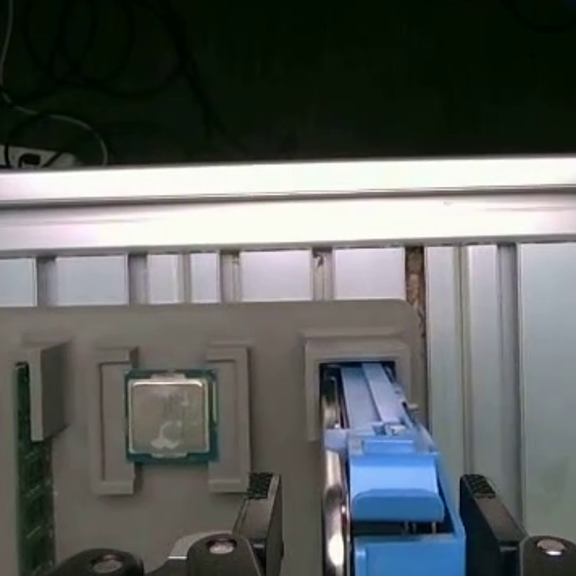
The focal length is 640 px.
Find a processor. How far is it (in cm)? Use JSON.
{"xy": [171, 417], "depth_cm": 25.5}
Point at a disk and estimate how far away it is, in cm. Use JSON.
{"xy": [388, 475], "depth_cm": 12.8}
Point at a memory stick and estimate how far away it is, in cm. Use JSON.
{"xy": [29, 468], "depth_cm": 24.7}
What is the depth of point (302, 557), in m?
0.267
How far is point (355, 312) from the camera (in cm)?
27.0
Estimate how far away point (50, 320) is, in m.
0.267
